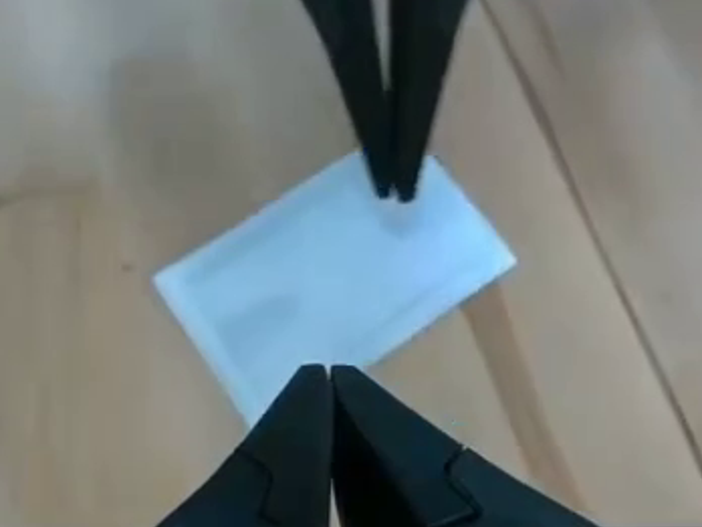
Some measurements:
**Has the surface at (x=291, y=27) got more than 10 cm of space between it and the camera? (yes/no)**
yes

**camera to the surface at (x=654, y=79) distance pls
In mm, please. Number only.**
215

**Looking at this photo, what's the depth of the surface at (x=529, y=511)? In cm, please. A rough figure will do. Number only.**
6

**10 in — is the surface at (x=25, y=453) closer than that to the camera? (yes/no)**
yes

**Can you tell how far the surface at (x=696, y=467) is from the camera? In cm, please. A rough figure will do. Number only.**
18

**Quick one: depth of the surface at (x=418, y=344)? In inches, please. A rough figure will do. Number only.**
7

